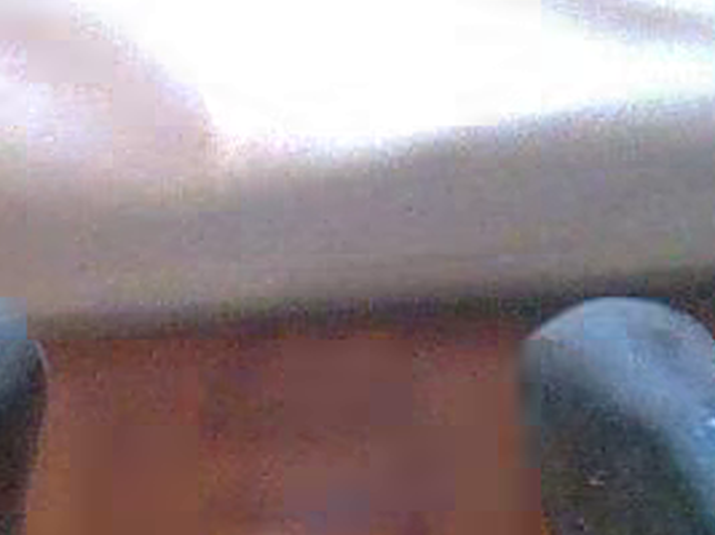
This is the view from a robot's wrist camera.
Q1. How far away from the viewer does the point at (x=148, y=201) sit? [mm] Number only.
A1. 280

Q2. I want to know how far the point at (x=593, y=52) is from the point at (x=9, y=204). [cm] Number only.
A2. 15

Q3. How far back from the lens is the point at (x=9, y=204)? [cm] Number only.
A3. 28

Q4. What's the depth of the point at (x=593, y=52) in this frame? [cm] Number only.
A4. 28

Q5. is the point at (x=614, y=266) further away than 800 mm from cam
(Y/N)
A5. N

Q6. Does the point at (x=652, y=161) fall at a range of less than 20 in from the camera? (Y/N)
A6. Y

